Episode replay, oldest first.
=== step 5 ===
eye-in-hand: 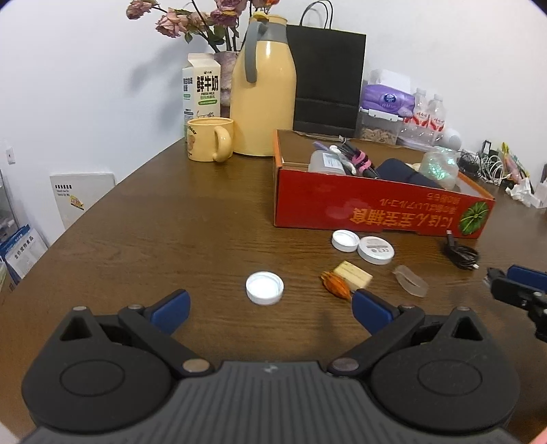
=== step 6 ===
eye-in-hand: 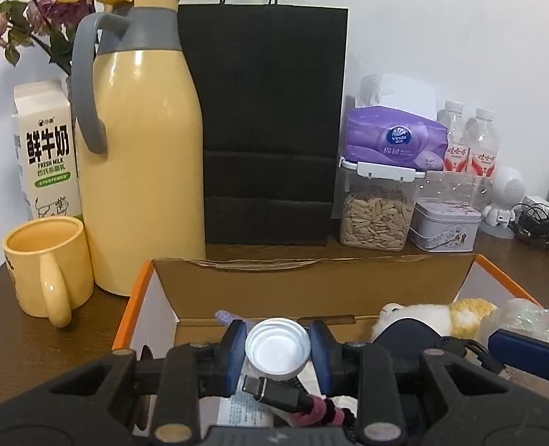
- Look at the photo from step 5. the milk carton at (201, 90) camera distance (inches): 20
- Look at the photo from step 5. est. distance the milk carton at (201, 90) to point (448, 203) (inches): 21
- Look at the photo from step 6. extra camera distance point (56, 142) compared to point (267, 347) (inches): 10
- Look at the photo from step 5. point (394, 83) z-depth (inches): 22
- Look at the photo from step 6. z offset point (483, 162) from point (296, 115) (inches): 4
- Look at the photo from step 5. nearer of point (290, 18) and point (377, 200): point (377, 200)
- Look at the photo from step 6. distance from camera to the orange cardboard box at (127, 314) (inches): 8
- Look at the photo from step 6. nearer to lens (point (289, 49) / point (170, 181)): point (170, 181)
